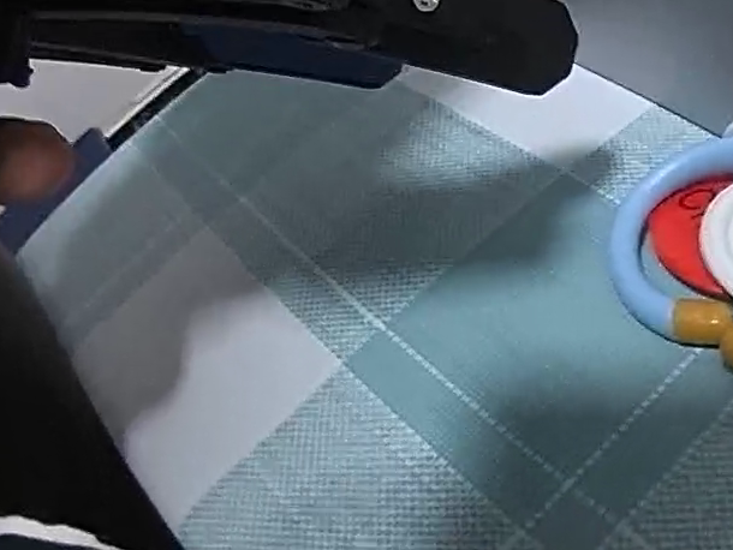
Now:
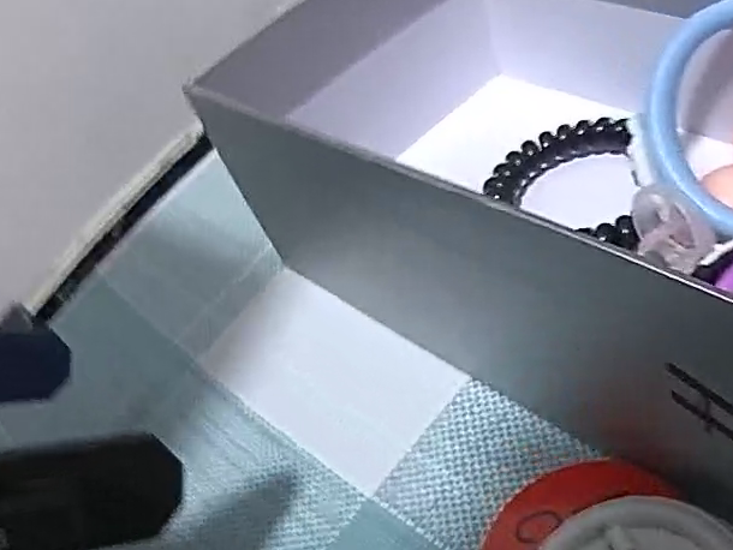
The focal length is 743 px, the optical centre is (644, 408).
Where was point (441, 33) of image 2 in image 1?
out of view
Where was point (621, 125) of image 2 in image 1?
out of view
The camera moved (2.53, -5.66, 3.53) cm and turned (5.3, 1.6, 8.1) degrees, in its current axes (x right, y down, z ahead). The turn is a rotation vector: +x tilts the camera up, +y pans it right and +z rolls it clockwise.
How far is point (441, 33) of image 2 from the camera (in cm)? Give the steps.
Match in image 1: out of view, so can't triangulate
Estimated depth ≈ 19.2 cm
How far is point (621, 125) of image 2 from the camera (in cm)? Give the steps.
Match in image 1: out of view, so can't triangulate
Estimated depth ≈ 18.7 cm
